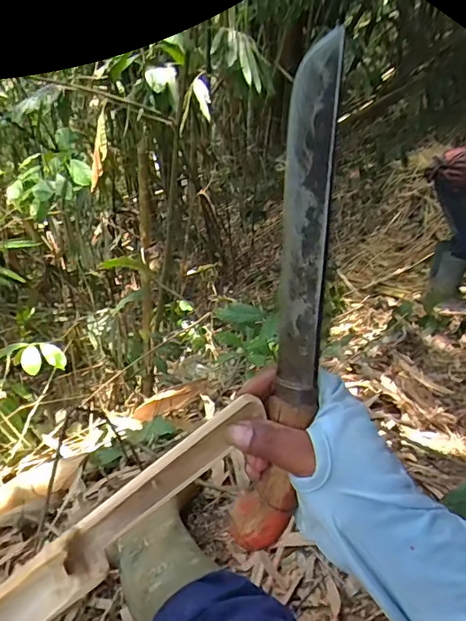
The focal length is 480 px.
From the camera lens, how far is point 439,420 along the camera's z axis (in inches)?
49.97

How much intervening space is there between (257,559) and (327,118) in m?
0.774

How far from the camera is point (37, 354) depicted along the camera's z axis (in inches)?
64.81

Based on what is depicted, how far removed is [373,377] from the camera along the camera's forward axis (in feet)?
5.030

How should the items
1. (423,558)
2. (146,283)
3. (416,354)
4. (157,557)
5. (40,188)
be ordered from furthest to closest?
(146,283), (40,188), (416,354), (157,557), (423,558)

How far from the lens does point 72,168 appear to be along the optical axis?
247.0 cm

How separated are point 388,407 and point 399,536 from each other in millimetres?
1112

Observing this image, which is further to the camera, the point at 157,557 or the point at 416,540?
the point at 157,557

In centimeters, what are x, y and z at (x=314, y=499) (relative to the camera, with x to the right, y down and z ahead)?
(5.0, 11.5, 29.2)

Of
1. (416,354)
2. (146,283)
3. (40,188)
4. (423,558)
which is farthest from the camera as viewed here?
(146,283)

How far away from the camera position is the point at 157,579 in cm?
73.0

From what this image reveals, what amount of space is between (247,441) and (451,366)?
1618 mm

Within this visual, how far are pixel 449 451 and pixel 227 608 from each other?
0.739m

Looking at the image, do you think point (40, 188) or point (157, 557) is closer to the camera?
point (157, 557)

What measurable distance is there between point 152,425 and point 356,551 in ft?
4.226

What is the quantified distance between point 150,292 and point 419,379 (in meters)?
1.756

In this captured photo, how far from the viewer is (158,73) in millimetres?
2533

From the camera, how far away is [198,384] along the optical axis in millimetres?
2129

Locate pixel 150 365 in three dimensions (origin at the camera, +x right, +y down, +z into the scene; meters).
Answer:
(-0.502, 0.332, 2.904)

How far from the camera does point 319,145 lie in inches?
11.74

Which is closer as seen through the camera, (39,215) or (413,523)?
(413,523)

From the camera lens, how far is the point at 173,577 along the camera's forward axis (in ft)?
2.343

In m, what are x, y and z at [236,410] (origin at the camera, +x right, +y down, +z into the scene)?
(0.002, 0.065, 0.312)
